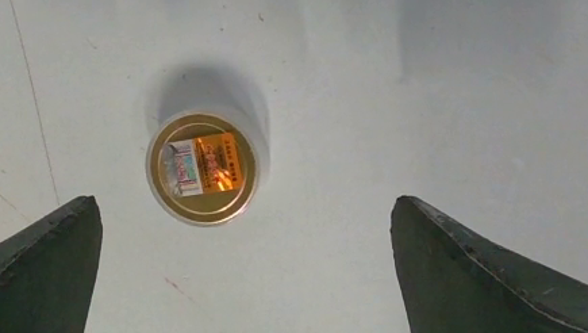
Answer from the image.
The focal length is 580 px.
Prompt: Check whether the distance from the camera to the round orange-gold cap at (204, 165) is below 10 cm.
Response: No.

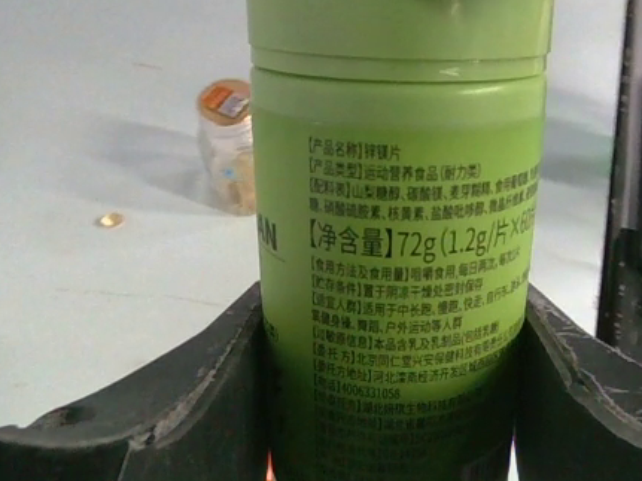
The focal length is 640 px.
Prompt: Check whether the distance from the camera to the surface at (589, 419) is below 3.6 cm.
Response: No.

